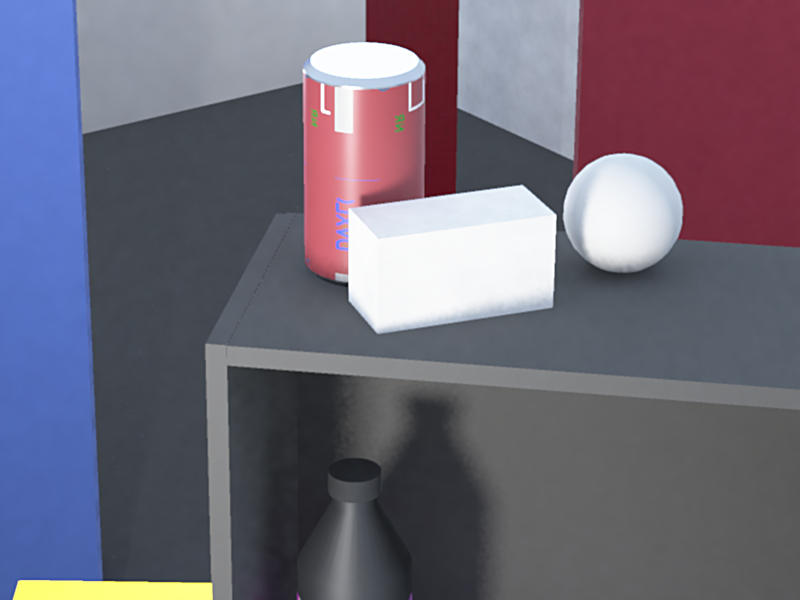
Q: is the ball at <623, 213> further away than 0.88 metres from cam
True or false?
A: True
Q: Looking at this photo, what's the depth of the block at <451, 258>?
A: 1.36 metres
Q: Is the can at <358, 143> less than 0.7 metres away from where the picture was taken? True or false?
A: False
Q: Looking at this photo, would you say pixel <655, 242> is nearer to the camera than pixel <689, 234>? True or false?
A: True
